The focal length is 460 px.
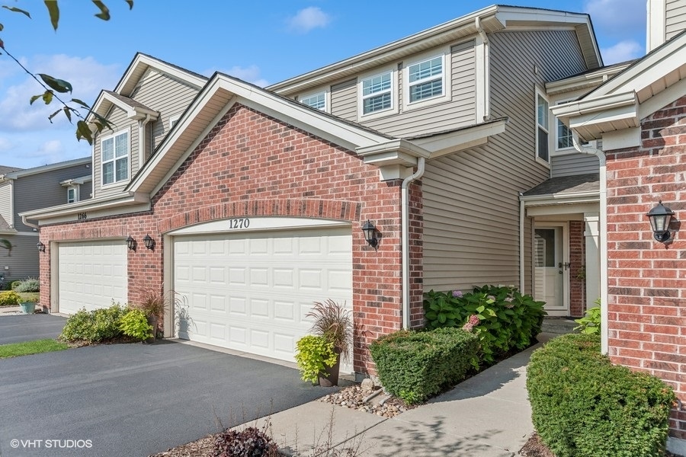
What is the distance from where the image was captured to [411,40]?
32.4 feet

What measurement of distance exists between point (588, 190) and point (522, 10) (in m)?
4.12

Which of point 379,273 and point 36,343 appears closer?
point 379,273

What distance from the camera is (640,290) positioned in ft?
14.5

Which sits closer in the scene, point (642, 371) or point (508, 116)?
point (642, 371)

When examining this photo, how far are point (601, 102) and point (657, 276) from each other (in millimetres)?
1726

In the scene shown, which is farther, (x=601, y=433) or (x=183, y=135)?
(x=183, y=135)

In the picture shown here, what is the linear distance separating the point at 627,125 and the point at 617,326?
6.46 feet

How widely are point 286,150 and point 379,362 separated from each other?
387 cm

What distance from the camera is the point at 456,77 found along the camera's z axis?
9562 mm

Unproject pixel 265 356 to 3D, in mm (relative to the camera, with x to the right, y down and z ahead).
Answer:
(-1395, 2302, 8312)

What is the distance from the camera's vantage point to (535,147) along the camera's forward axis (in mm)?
11328

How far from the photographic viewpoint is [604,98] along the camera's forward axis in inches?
173

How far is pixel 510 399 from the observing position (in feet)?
18.9

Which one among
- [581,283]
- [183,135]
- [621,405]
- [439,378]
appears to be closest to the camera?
[621,405]

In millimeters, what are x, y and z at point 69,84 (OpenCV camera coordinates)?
(-993, -525, 1675)

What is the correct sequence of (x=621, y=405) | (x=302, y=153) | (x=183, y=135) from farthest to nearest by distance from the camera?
(x=183, y=135), (x=302, y=153), (x=621, y=405)

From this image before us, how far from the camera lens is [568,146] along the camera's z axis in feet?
39.2

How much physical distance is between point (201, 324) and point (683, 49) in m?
8.89

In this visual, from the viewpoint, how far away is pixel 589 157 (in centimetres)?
1136

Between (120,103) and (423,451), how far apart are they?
14.9m

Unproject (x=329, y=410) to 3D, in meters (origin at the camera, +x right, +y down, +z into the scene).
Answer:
(-0.16, 2.19, 5.54)

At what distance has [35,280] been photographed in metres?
20.6
